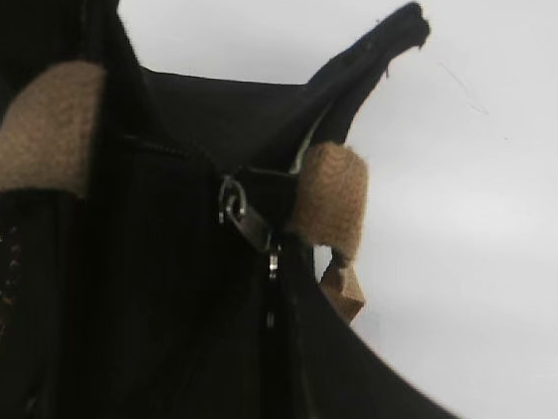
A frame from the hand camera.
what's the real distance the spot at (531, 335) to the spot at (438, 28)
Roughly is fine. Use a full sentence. Going straight from the spot at (531, 335) to the spot at (438, 28) covers 22 cm.
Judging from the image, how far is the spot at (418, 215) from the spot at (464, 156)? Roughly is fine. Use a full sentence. As the crow flies, the spot at (418, 215) to the spot at (464, 156) is 5 cm.
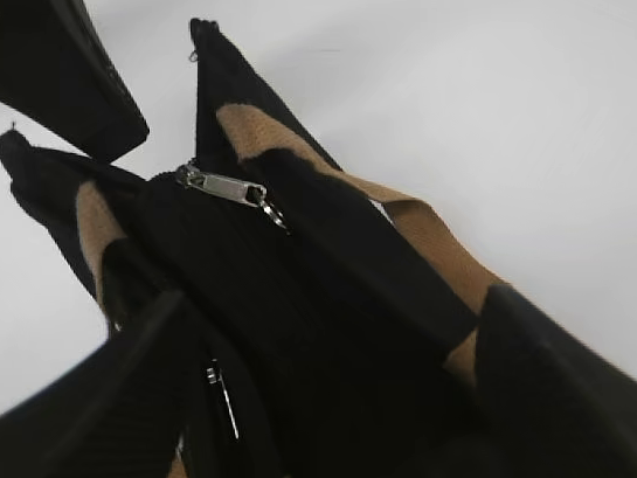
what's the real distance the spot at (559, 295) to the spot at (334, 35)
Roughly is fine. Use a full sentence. Going straight from the spot at (559, 295) to the spot at (334, 35) covers 25 cm.
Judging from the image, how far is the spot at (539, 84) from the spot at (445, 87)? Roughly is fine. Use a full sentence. As the crow flies, the spot at (539, 84) to the spot at (445, 87) is 6 cm.
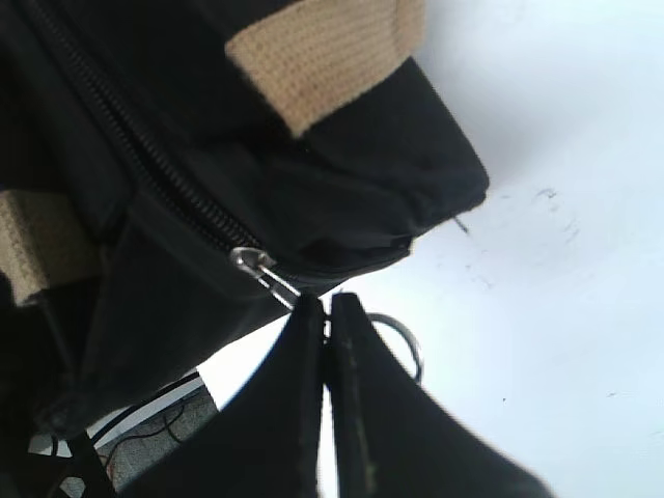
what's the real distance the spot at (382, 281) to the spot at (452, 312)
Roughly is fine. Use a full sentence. Going straight from the spot at (382, 281) to the spot at (452, 312) covers 5 cm.
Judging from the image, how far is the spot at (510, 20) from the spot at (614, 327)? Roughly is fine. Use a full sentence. As the crow flies, the spot at (510, 20) to the spot at (614, 327) is 19 cm.
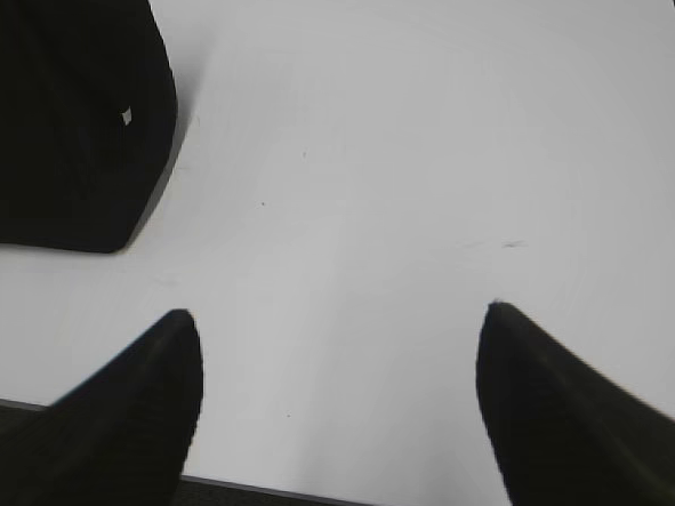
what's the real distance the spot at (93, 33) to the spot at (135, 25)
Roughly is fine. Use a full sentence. Going straight from the spot at (93, 33) to the spot at (135, 25) covers 3 cm.
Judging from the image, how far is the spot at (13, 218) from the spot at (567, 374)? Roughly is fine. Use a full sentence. As the crow flies, the spot at (13, 218) to the spot at (567, 374) is 36 cm.
